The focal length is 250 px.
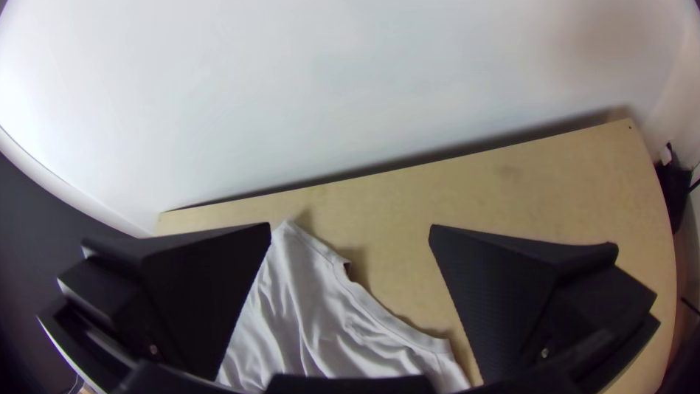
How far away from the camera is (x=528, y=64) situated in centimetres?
23.1

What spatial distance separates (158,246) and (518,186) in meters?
0.377

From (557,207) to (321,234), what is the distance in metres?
0.356

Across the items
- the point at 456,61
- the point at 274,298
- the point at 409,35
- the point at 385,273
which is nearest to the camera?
the point at 409,35

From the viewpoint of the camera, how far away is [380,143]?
1.261 ft

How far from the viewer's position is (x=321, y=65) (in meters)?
0.251

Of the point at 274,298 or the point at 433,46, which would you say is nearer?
the point at 433,46

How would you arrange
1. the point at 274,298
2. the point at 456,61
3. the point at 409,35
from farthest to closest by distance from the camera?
the point at 274,298, the point at 456,61, the point at 409,35

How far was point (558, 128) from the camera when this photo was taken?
33.7 cm

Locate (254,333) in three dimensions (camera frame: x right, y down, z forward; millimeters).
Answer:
(-161, 241, 370)

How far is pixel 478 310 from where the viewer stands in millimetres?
71

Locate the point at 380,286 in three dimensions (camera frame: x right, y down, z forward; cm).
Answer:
(4.2, 12.4, 33.1)

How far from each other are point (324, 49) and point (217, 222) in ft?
1.428

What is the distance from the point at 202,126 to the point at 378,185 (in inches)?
11.31

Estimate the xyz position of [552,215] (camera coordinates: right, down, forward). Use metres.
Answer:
(0.273, 0.035, 0.263)

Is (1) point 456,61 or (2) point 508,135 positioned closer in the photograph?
(1) point 456,61

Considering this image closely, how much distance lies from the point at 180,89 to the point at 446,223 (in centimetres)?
40.0

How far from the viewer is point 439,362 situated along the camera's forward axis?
0.845 ft

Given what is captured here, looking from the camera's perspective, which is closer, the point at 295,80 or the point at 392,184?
the point at 295,80

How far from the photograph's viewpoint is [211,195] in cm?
53.5

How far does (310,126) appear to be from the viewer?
34.5 cm

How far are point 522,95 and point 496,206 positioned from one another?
0.167 m

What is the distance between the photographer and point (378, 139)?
0.377 meters
